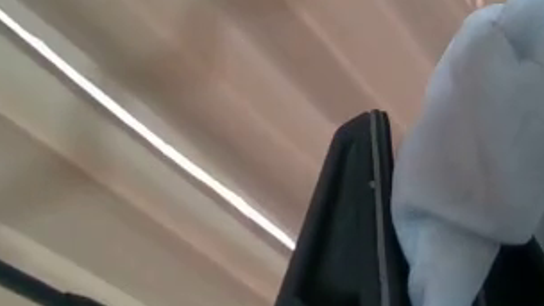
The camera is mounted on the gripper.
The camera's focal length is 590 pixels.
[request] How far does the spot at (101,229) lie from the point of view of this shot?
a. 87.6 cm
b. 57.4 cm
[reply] a
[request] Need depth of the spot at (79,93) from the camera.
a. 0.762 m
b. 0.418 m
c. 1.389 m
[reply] a
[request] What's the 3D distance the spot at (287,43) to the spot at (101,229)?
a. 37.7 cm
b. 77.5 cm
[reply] a
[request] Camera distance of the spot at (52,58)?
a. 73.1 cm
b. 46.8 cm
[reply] a
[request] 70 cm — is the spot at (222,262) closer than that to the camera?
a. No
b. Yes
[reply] a
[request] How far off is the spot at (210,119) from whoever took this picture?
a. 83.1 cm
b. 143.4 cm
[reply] a
